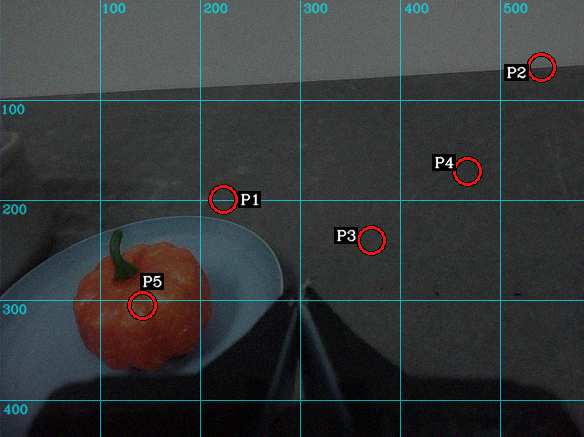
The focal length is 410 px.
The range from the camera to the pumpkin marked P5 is 23cm.
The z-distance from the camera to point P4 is 42cm.
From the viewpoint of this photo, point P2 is 67cm away.
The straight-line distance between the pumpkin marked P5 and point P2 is 71cm.
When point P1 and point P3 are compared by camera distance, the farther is point P1.
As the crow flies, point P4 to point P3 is 15cm.
